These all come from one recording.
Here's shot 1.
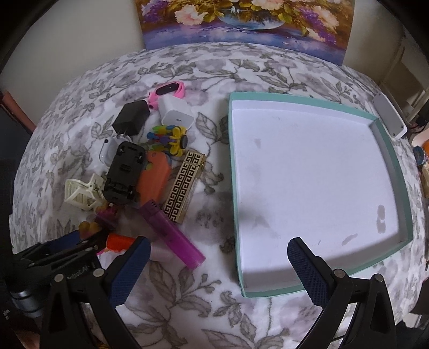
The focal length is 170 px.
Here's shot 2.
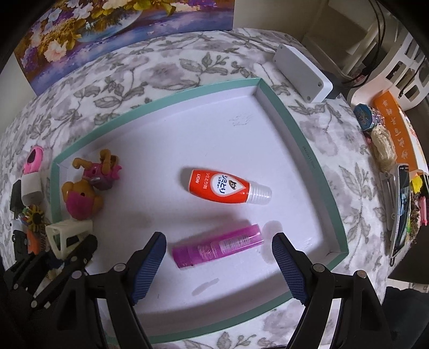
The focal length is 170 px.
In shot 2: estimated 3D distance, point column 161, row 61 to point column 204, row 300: 13.3 inches
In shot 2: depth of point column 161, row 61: 8.0 inches
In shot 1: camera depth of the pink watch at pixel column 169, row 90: 9.4 inches
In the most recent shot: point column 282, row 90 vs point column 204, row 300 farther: point column 282, row 90
